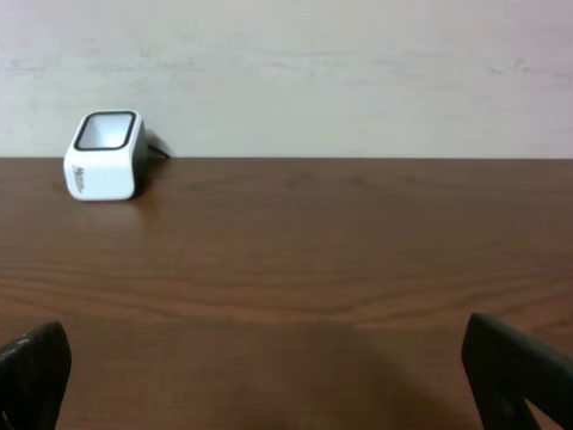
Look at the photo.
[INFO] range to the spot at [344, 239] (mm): 422
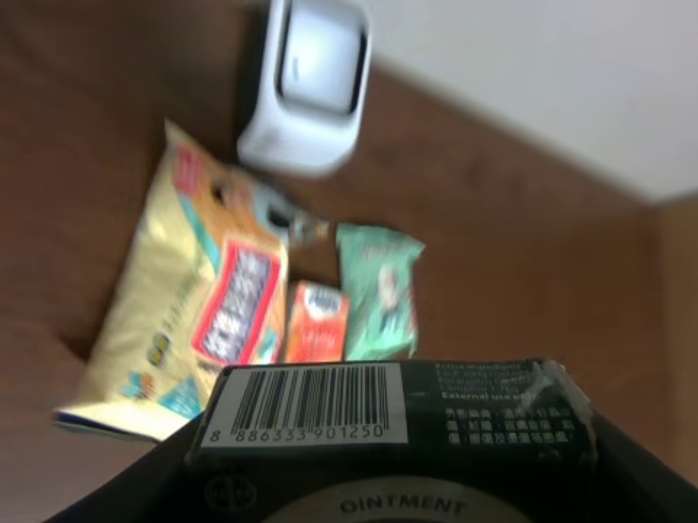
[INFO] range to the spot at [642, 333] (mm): 779
